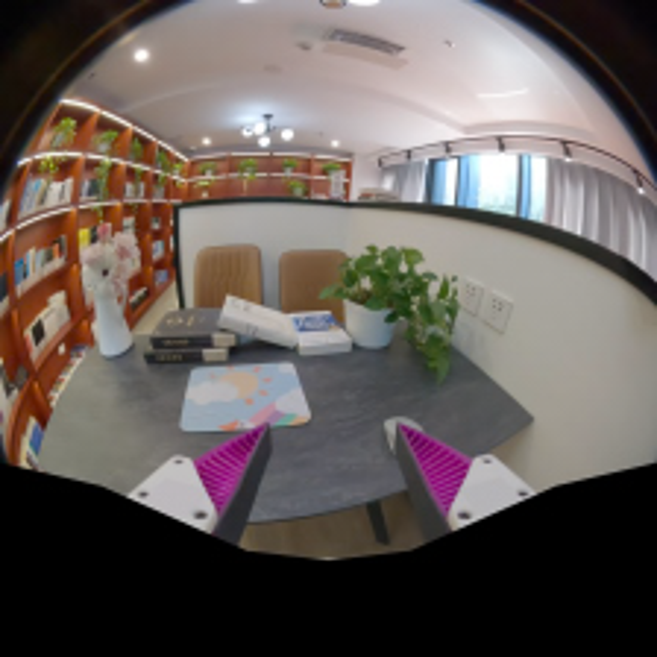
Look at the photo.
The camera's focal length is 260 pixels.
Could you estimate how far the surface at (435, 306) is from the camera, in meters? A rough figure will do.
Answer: It's 0.57 m away.
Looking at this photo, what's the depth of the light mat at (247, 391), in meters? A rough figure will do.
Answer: 0.51 m.
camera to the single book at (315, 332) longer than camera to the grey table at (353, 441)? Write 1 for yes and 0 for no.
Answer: 1
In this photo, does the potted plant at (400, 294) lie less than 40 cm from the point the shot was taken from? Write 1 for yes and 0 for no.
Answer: 0
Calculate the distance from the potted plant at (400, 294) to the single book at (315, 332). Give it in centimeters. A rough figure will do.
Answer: Around 26 cm, point to point.
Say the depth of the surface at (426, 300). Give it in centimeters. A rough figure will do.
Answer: That's 59 cm.
